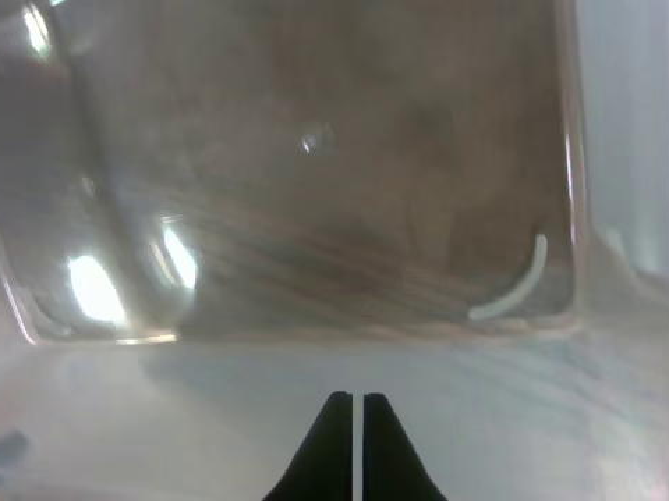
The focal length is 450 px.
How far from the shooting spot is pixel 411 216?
0.165m

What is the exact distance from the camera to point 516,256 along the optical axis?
15.4 centimetres

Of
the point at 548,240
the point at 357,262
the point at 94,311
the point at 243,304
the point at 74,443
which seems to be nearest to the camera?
the point at 548,240

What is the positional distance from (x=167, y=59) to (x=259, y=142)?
0.175 feet

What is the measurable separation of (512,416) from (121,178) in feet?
0.651

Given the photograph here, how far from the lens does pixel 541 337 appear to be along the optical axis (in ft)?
0.519

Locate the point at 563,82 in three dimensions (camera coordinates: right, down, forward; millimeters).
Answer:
(71, -52, 136)

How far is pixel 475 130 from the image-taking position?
5.87 inches

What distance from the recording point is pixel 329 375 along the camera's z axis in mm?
198

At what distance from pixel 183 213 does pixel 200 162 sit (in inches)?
1.01

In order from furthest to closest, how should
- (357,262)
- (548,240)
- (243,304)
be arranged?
(243,304) > (357,262) > (548,240)

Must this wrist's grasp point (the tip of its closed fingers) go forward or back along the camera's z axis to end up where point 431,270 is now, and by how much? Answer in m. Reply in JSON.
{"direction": "forward", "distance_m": 0.073}

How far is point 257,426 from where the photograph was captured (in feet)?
0.728

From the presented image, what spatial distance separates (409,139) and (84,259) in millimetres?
180

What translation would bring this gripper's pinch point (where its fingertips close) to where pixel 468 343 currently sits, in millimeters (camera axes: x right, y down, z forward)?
(47, 1, 74)

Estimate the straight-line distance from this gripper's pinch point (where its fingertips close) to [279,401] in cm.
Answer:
12.7

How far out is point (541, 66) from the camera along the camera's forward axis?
13.7 cm

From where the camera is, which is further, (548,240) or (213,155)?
(213,155)

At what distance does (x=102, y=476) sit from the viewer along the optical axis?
0.925 feet

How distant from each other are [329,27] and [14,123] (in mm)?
176

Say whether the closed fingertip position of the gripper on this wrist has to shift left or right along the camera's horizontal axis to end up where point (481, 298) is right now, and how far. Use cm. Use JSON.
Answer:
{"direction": "right", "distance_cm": 4.9}

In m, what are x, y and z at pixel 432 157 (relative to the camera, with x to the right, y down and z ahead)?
(0.035, -0.033, 0.157)

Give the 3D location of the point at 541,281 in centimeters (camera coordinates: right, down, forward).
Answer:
(7.2, 1.1, 15.3)

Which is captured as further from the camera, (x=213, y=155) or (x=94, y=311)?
(x=94, y=311)

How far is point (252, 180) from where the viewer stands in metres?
0.187

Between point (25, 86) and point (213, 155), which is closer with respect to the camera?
point (213, 155)

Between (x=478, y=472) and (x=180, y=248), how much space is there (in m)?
0.162
